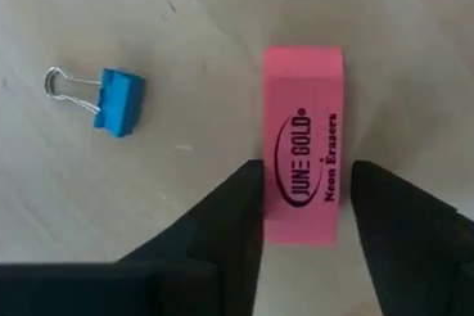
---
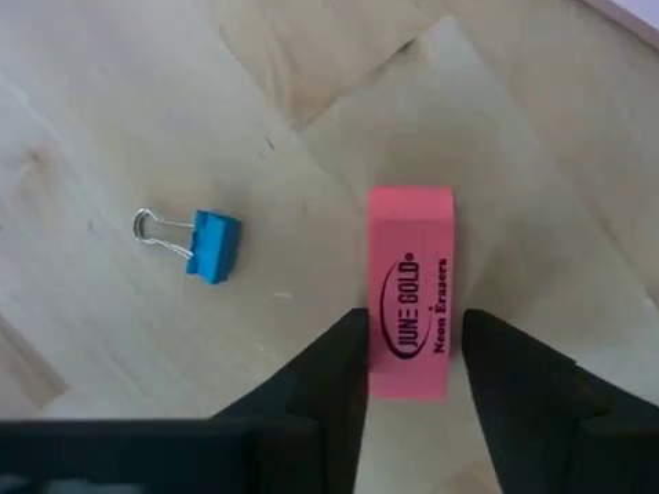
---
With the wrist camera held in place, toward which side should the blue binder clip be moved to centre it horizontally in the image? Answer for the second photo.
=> right
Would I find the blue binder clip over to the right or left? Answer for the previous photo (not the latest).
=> left
